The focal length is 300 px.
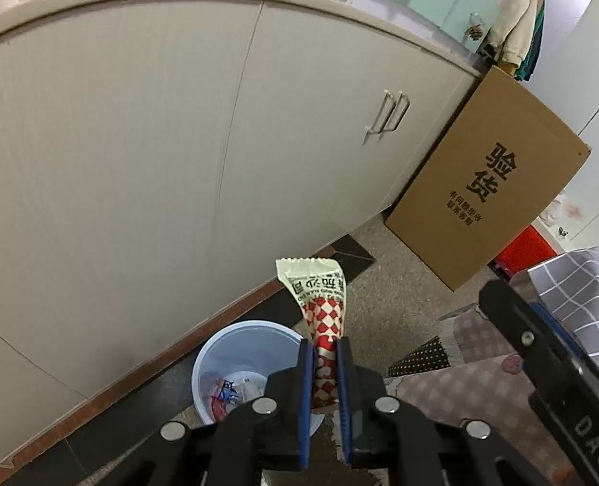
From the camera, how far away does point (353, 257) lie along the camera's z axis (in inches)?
42.94

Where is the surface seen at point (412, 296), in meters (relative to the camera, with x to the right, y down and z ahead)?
(0.428, 0.201, 1.056)

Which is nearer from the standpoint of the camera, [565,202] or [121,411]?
[121,411]

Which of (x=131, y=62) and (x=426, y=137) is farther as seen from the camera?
(x=426, y=137)

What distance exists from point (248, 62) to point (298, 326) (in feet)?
2.41

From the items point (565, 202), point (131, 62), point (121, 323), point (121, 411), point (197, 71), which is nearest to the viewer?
point (131, 62)

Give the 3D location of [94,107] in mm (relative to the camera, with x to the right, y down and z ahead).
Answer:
(-175, -120, 187)

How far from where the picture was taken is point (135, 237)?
0.34 metres

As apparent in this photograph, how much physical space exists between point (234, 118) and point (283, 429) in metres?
0.34

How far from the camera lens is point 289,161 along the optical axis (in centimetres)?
48.1

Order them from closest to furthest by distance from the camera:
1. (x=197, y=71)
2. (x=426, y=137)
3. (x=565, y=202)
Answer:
(x=197, y=71), (x=426, y=137), (x=565, y=202)

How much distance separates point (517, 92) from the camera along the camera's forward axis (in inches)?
26.39

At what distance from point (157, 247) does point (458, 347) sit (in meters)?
0.48

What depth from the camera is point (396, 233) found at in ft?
4.10

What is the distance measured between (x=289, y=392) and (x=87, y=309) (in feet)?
1.33

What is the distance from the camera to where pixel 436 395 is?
0.861ft

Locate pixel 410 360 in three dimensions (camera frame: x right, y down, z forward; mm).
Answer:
(208, 220, 497)

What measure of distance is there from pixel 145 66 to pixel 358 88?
0.35 metres

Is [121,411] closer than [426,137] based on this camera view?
Yes

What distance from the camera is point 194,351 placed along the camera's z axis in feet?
2.36

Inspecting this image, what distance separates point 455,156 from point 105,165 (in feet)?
3.44

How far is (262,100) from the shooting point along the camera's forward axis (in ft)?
1.09

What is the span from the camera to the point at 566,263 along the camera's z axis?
237mm
